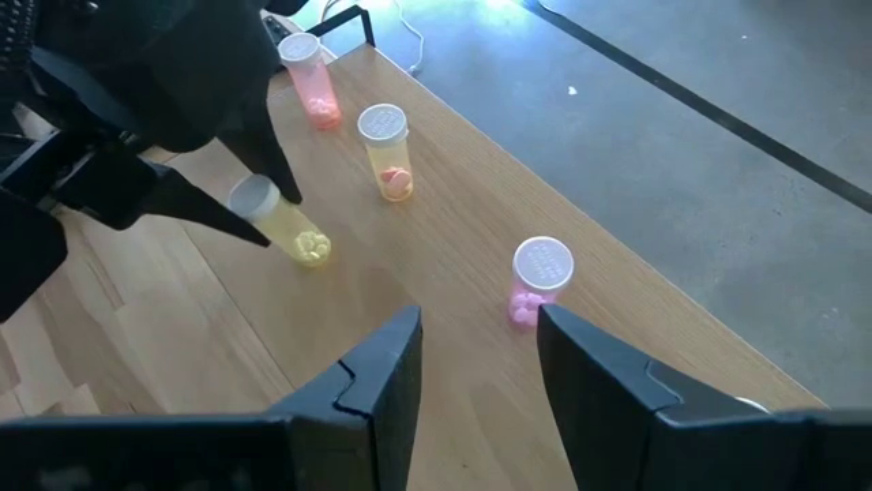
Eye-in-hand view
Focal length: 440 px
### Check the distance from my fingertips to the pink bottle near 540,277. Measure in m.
I estimate 0.090 metres.

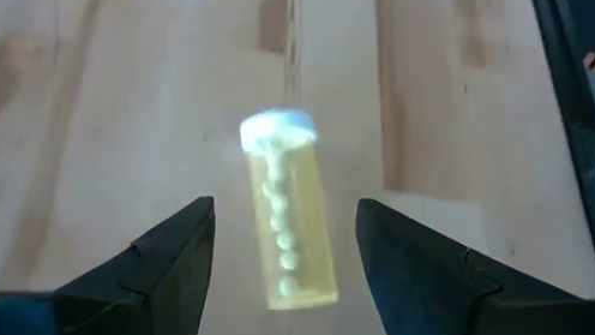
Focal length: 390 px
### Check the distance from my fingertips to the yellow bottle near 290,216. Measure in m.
I estimate 0.034 metres.

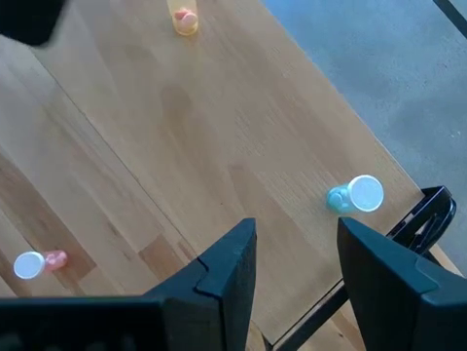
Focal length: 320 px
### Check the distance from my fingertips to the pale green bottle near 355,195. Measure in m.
I estimate 0.128 metres.

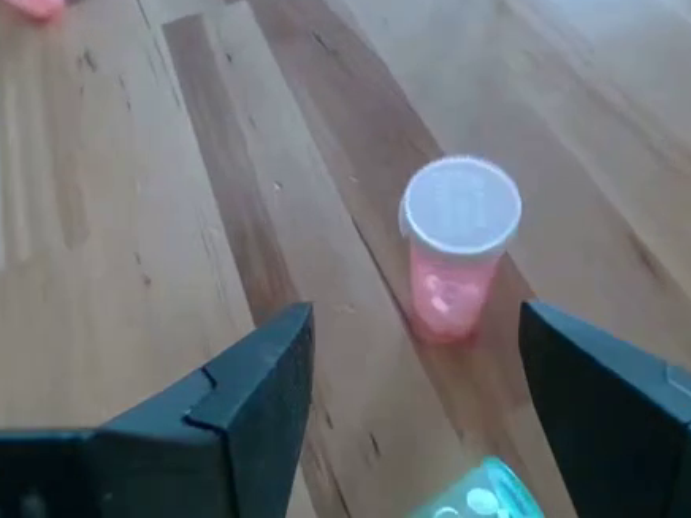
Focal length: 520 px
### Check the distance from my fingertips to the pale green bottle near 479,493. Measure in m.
I estimate 0.054 metres.

